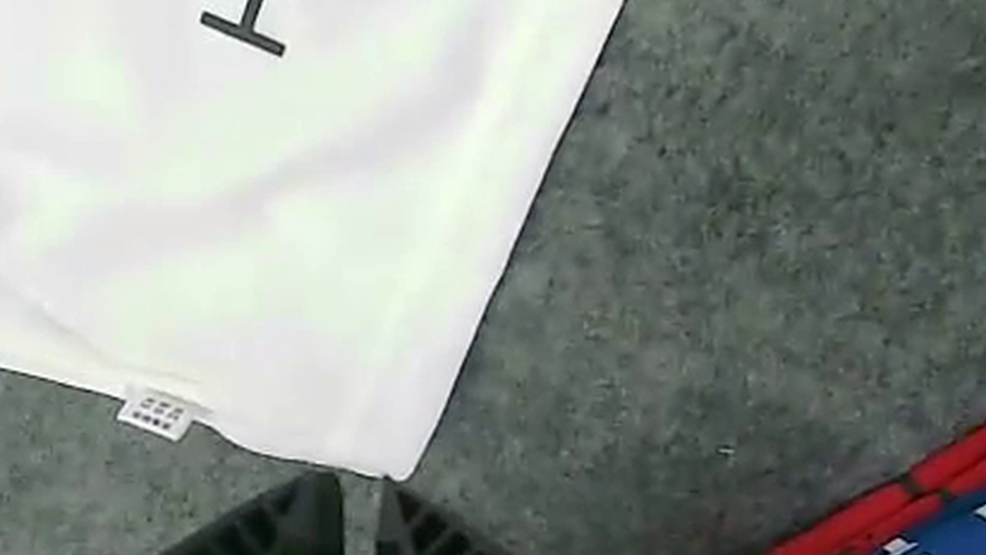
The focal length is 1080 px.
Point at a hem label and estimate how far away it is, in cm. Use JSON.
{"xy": [156, 407], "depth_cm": 24.6}
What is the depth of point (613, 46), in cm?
23.8
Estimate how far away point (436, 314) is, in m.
0.247
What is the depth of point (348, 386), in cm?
24.9
